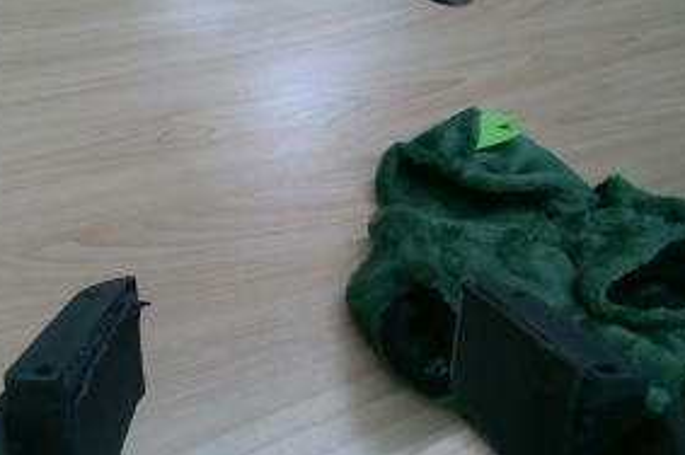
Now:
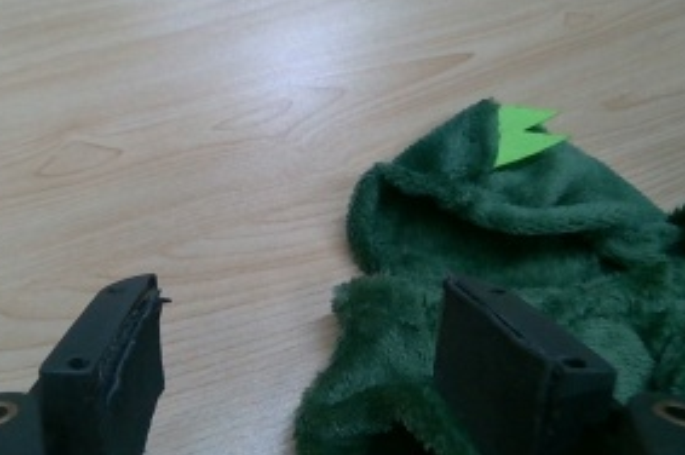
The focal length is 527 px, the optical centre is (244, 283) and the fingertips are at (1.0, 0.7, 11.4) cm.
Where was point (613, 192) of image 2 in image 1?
[555, 170]
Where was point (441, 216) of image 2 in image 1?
[439, 180]
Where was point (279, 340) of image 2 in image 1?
[333, 251]
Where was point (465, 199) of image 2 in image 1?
[456, 167]
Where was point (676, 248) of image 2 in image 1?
[596, 206]
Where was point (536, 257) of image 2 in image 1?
[503, 210]
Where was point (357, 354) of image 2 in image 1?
[386, 251]
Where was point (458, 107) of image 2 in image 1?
[452, 112]
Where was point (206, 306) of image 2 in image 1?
[281, 228]
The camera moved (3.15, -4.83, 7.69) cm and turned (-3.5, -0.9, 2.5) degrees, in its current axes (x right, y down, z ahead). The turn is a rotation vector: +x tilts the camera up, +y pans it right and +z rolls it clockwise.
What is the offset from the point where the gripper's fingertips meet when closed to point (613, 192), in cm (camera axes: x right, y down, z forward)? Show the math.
In image 1: (555, 170)
Lens distortion: small
Without the rotation = (555, 170) rotated by (3.5, 0.9, -2.5) degrees = (565, 120)
Parallax in y = 120 - 192 = -72 px
Pixels from centre = 120 - 283 = -163 px
Depth = (focal length × move down - pixels from centre × move ahead) / parallax = (527 × (-4.83) - (-163) × 7.69) / (-72) = (-2545.41 - (-1253.47)) / (-72) = -1291.94 / (-72) = 17.9 cm
Right of the camera = (x - centre x) × depth / focal length = (613 - 244) × 17.9 / 527 = 12.5 cm
Down from the camera = (y - centre y) × depth / focal length = (192 - 283) × 17.9 / 527 = -3.1 cm
Offset = (right, down, depth) - fingertips = (12.5, -3.1, 17.9) - (1.0, 0.7, 11.4) = (11.5, -3.8, 6.5) cm
Between the fingers? no
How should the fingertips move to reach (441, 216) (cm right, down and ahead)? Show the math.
In image 1: (439, 180)
Lens distortion: small
Without the rotation = (439, 180) rotated by (3.5, 0.9, -2.5) degrees = (446, 137)
Parallax in y = 137 - 216 = -79 px
Pixels from centre = 137 - 283 = -146 px
Depth = (focal length × move down - pixels from centre × move ahead) / parallax = (527 × (-4.83) - (-146) × 7.69) / (-79) = (-2545.41 - (-1122.74)) / (-79) = -1422.67 / (-79) = 18.0 cm
Right of the camera = (x - centre x) × depth / focal length = (441 - 244) × 18.0 / 527 = 6.7 cm
Down from the camera = (y - centre y) × depth / focal length = (216 - 283) × 18.0 / 527 = -2.3 cm
Offset = (right, down, depth) - fingertips = (6.7, -2.3, 18.0) - (1.0, 0.7, 11.4) = (5.7, -3.0, 6.6) cm
Between the fingers? no
